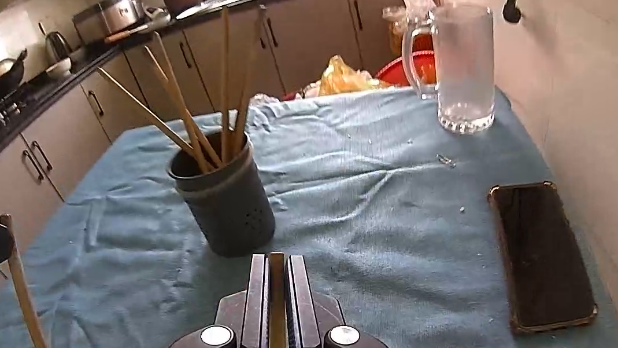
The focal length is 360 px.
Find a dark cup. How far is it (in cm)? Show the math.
Location: (227, 200)
Edges: (190, 210), (263, 187)
Span in the image = √((263 - 190)² + (210 - 187)²) = 77 px
Physical span ≈ 7.1 cm
Depth = focal length × physical span / span in the image = 360 × 7.1 / 77 = 33.2 cm
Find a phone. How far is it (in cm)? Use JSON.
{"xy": [545, 268], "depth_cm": 22.1}
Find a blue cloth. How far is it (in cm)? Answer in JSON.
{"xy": [394, 234], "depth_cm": 31.6}
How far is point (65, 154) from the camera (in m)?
1.215
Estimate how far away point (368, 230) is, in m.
0.331
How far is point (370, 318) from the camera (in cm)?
25.7
